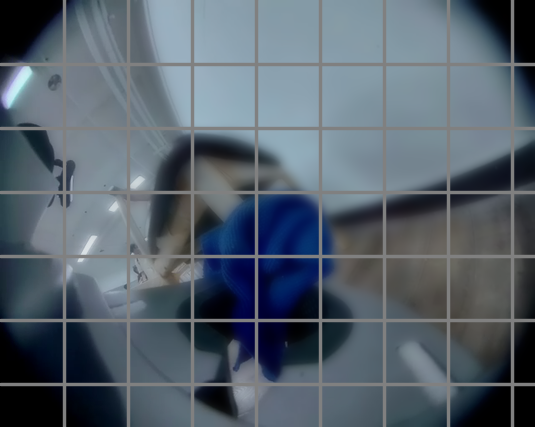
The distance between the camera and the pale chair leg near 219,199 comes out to 12 cm.
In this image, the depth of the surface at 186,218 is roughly 14 cm.
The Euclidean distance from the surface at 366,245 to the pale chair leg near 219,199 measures 46 cm.
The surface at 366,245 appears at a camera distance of 35 cm.
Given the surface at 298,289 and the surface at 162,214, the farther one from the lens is the surface at 162,214.
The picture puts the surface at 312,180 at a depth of 52 cm.
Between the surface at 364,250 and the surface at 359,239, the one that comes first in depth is the surface at 364,250.
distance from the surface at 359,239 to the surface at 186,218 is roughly 52 cm
